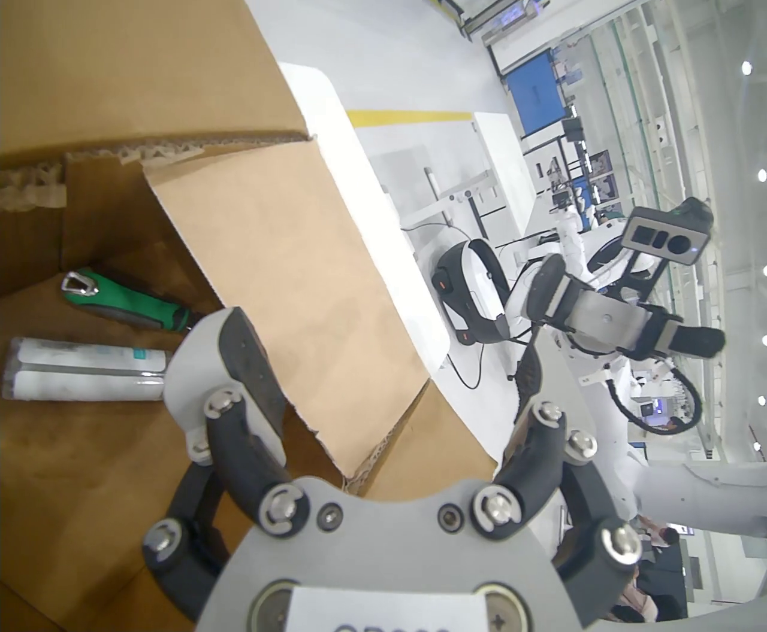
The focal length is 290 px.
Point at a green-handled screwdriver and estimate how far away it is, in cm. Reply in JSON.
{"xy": [88, 290], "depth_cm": 19.1}
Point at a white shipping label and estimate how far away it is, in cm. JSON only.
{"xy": [315, 608], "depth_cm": 4.6}
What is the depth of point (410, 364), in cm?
26.2
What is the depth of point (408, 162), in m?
2.033
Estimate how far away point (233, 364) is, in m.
0.085
